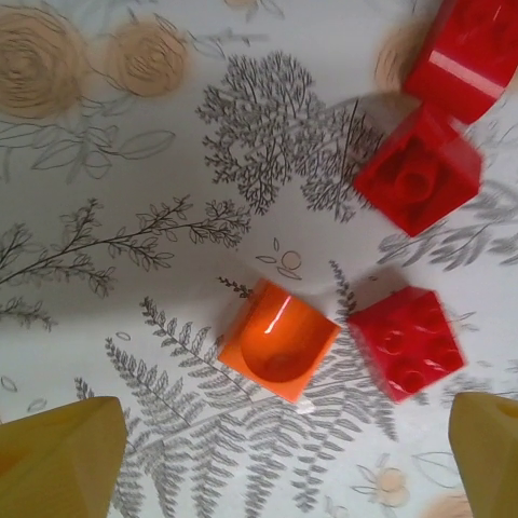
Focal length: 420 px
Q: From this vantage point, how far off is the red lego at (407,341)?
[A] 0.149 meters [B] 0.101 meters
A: [A] 0.149 meters
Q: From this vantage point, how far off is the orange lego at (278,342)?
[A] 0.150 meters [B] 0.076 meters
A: [A] 0.150 meters
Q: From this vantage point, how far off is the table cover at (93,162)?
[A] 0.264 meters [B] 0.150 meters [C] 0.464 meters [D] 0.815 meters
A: [B] 0.150 meters
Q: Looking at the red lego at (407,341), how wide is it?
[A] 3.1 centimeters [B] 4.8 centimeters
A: [A] 3.1 centimeters
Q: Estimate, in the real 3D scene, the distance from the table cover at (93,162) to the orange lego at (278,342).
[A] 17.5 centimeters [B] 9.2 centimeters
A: [B] 9.2 centimeters
